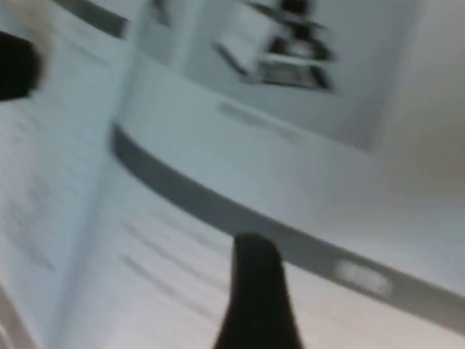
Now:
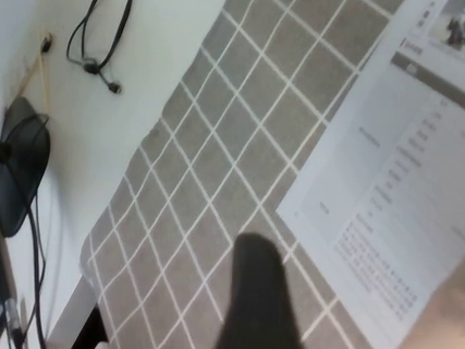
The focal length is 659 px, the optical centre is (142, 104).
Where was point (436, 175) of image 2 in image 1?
out of view
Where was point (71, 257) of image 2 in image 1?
out of view
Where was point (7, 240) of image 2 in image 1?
out of view
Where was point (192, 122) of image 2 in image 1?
out of view
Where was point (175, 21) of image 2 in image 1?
out of view
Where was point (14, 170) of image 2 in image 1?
out of view
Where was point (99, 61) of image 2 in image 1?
out of view
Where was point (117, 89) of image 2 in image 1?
out of view
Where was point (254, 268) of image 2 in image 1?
on the gripper
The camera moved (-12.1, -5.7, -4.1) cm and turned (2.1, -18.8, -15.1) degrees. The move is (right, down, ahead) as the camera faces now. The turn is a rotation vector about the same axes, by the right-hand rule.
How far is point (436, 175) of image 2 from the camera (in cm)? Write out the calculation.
In image 1: out of view, so can't triangulate
Depth by eye ≈ 35.7 cm
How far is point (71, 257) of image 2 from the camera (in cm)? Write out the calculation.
In image 1: out of view, so can't triangulate
Depth by eye ≈ 72.2 cm
